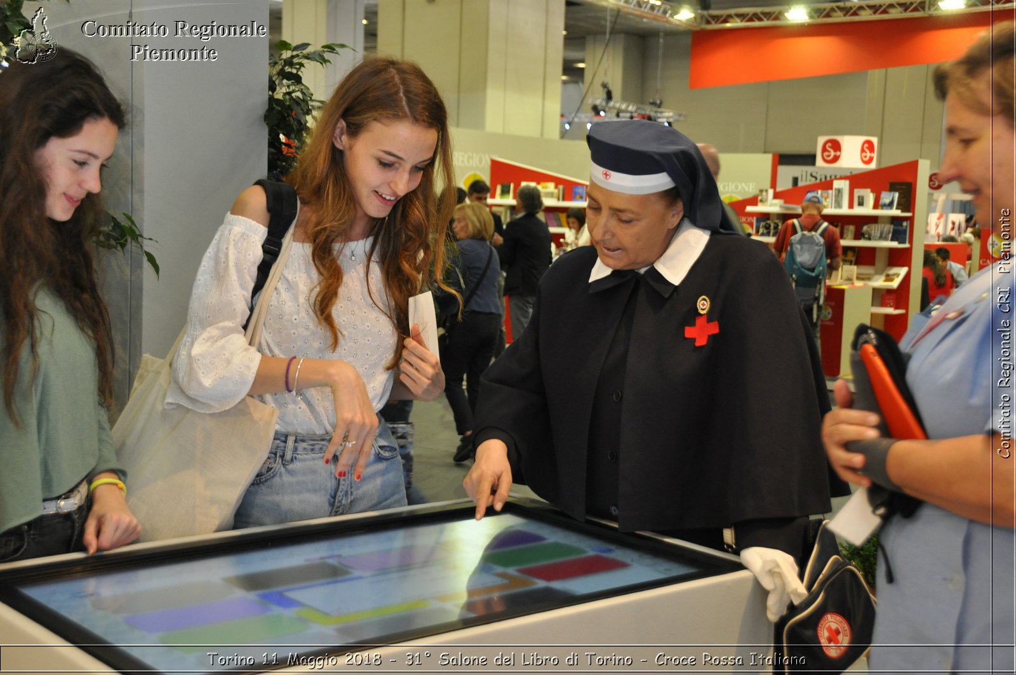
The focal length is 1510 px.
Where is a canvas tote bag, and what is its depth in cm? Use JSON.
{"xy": [192, 446], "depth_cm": 282.5}
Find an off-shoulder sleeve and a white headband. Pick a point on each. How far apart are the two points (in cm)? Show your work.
Off-shoulder sleeve: at (218, 323), depth ≈ 278.7 cm
White headband: at (630, 181), depth ≈ 280.5 cm
Offset in the image plane ≈ 80.4 cm
Depth offset = 280.5 - 278.7 = 1.8 cm
Total distance = √(offset in the image plane² + depth offset²) = √(80.4² + 1.8²) = 80.4 cm
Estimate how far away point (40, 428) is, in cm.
264.3
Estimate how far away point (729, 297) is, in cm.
277.8
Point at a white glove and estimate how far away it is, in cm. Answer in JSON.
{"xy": [775, 578], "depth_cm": 258.5}
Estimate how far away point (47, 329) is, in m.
2.665
